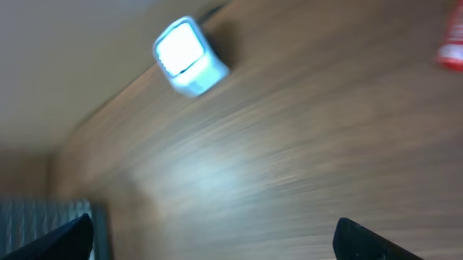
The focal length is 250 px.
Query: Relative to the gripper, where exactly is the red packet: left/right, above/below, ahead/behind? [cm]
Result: right by 28.0 / up by 4.0 / forward by 24.2
